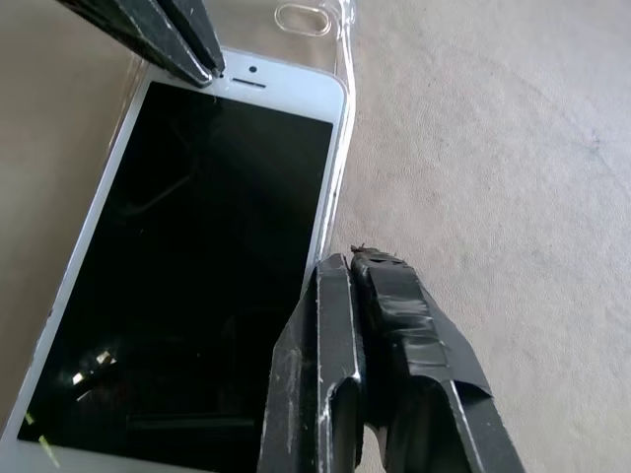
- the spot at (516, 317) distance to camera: 0.121 m
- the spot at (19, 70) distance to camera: 0.113 m
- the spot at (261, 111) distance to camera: 0.108 m
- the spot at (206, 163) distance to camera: 0.100 m
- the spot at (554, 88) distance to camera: 0.146 m
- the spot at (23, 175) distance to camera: 0.108 m
